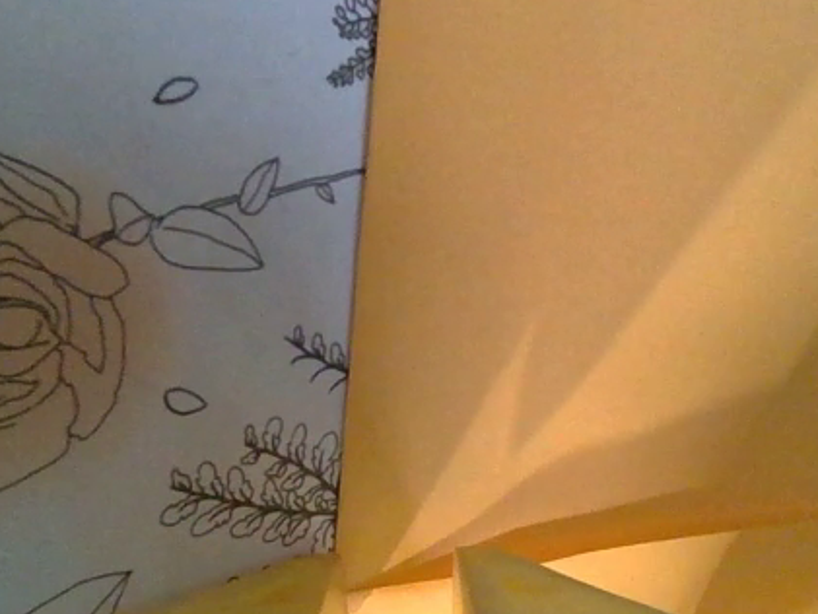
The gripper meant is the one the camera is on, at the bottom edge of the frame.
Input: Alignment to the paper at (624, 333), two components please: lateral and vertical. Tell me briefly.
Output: Move 1.4 inches right and 0.7 inches up.
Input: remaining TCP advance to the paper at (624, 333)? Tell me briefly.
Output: Something like 1.3 inches.
